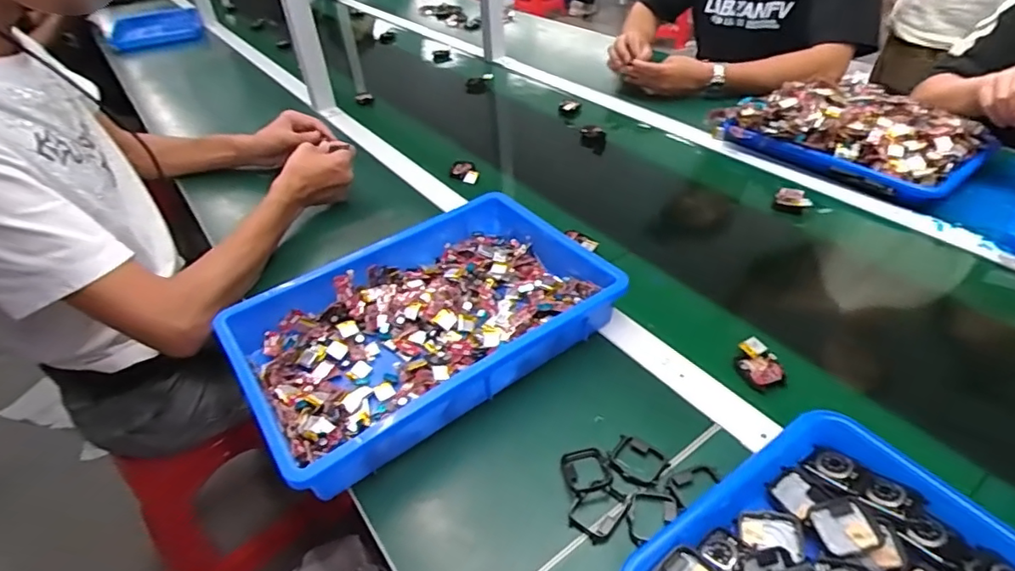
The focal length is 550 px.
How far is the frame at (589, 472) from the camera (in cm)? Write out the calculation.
Edge pixels: (561, 474), (608, 460)
Actual size ~ 4.1 cm
Size in the image = sqrt((608 - 561)**2 + (474 - 460)**2) = 49 px
Depth = focal length * actual size / size in the image = 550 * 4.1 / 49 = 46.0 cm
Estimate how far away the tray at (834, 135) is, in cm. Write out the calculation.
Edge pixels: (745, 98), (970, 176)
Actual size ~ 35.6 cm
Size in the image = sqrt((970 - 745)**2 + (176 - 98)**2) = 238 px
Depth = focal length * actual size / size in the image = 550 * 35.6 / 238 = 82.3 cm
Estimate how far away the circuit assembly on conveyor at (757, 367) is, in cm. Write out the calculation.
Edge pixels: (740, 342), (782, 385)
Actual size ~ 5.8 cm
Size in the image = sqrt((782 - 740)**2 + (385 - 342)**2) = 60 px
Depth = focal length * actual size / size in the image = 550 * 5.8 / 60 = 53.2 cm
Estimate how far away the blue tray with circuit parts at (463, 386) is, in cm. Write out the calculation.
Edge pixels: (263, 442), (615, 265)
Actual size ~ 42.0 cm
Size in the image = sqrt((615 - 263)**2 + (442 - 265)**2) = 394 px
Depth = focal length * actual size / size in the image = 550 * 42.0 / 394 = 58.6 cm
